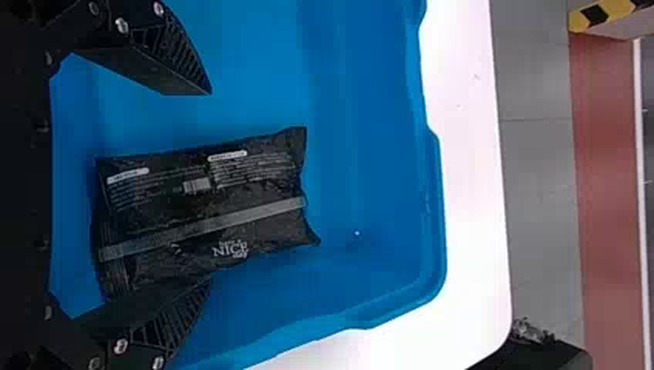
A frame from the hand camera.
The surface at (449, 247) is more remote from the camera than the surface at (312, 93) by 78 mm.
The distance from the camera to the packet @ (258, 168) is 216 mm.
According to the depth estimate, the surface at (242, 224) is 208 mm from the camera.
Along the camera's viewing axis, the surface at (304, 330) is 197 mm out.
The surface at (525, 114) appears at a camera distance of 1683 mm.
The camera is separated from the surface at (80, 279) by 196 mm.
